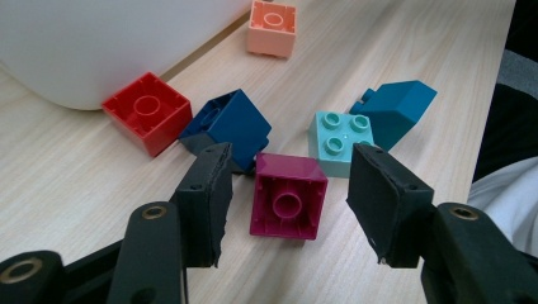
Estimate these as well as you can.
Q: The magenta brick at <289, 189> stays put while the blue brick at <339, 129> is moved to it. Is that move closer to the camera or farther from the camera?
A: Closer.
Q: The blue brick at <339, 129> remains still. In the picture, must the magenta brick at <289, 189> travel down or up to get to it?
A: Up.
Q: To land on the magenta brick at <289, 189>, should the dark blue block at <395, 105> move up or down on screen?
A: Down.
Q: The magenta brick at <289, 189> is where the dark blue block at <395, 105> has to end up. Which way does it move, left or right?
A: Left.
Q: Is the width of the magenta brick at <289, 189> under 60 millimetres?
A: Yes.
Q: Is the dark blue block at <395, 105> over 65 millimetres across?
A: No.
